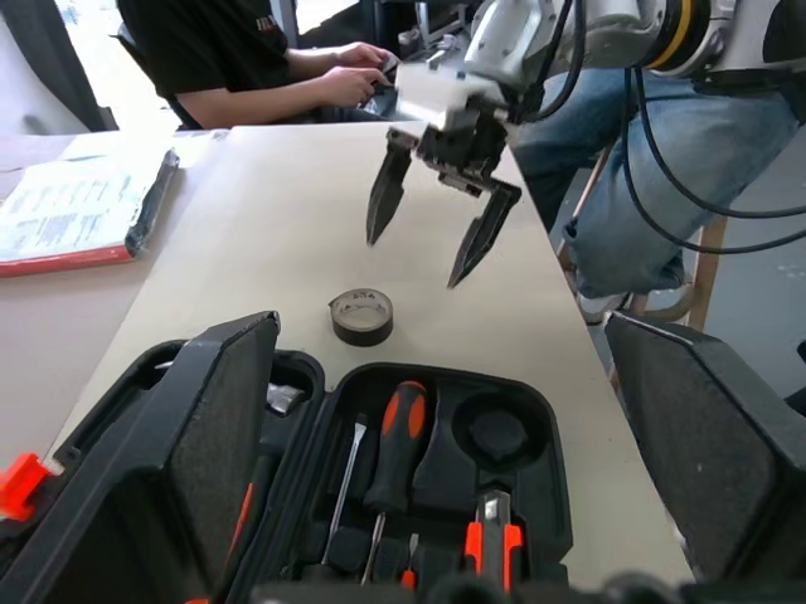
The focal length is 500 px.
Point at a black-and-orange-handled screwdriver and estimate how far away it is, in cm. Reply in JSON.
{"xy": [404, 418], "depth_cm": 29.1}
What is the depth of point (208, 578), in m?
0.069
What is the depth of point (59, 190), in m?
0.514
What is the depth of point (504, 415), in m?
0.304
